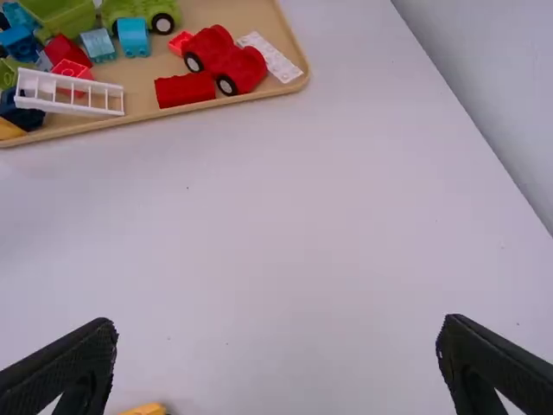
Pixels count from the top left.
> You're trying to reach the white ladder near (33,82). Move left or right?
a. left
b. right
a. left
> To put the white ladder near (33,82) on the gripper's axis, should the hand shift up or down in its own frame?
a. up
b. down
a. up
